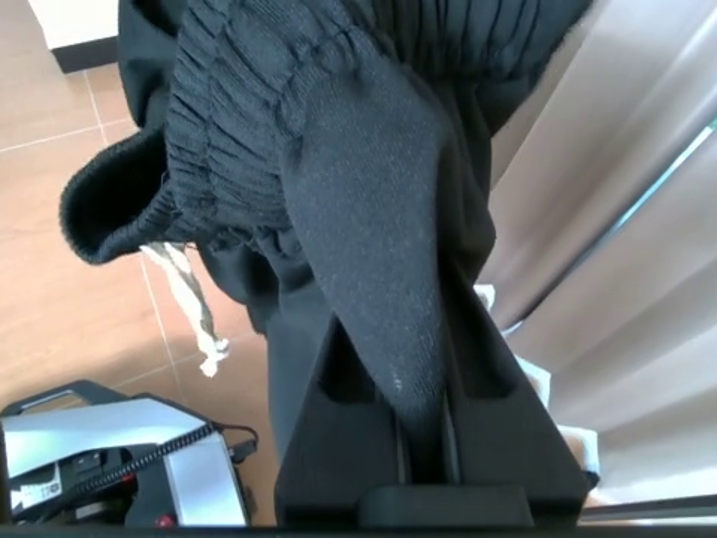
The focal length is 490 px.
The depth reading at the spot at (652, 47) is 66.8 centimeters.
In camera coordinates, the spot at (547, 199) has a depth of 97.7 centimeters.
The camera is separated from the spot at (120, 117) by 152.7 centimeters.
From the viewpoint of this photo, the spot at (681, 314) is 73.5 centimeters away.
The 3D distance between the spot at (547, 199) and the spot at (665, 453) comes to 53.0 centimeters.
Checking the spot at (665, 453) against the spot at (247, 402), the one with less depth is the spot at (665, 453).
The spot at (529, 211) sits 102.2 centimeters from the camera.
